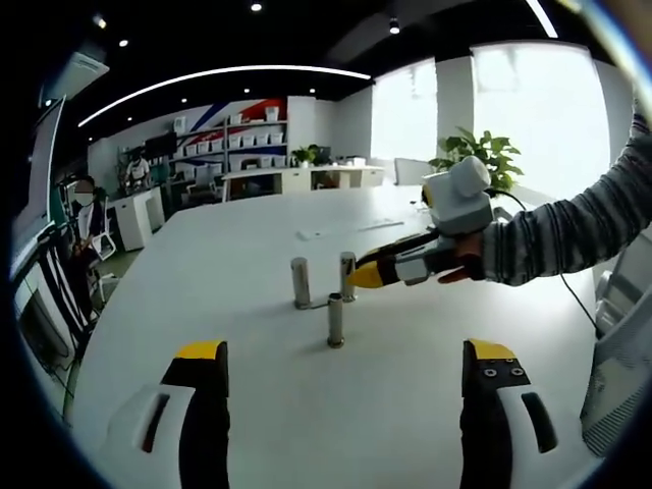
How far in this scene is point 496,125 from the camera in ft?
5.672

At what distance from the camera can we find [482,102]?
1765mm

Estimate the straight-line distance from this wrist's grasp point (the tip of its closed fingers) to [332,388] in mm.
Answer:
84

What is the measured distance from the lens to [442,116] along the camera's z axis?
7.548 ft

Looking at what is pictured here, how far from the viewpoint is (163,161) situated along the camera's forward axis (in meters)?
3.427

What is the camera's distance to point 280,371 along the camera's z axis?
179 millimetres

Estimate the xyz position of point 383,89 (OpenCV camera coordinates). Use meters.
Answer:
(0.888, -3.237, 3.443)

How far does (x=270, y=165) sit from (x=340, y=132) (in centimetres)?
207.7

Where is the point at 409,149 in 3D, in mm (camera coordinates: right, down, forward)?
(1194, -1714, 3312)

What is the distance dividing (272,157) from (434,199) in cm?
530.3

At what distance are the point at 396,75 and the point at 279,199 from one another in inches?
154.93

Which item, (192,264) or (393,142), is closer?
(192,264)

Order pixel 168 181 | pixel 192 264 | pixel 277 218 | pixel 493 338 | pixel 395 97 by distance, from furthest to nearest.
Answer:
pixel 168 181, pixel 395 97, pixel 277 218, pixel 192 264, pixel 493 338

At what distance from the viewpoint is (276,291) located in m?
0.298

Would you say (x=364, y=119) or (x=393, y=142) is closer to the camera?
(x=393, y=142)

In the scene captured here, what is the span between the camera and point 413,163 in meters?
1.695

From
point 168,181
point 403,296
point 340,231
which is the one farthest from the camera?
point 168,181

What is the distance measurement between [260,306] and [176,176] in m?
5.347

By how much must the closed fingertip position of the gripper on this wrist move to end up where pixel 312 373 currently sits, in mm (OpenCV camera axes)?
(-30, 60, 64)

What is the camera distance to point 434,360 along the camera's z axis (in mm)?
188

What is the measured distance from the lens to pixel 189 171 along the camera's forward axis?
3.857 m

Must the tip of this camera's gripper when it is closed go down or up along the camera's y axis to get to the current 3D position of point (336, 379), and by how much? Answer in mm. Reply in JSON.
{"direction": "down", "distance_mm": 63}

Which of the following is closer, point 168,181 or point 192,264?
point 192,264

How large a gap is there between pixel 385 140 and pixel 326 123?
7.134 feet

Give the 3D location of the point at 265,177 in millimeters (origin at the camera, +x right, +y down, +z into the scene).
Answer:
(-1738, -1658, 4653)

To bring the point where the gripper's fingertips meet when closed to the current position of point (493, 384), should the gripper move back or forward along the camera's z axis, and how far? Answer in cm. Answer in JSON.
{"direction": "back", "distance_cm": 6.0}

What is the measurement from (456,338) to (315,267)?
0.248m
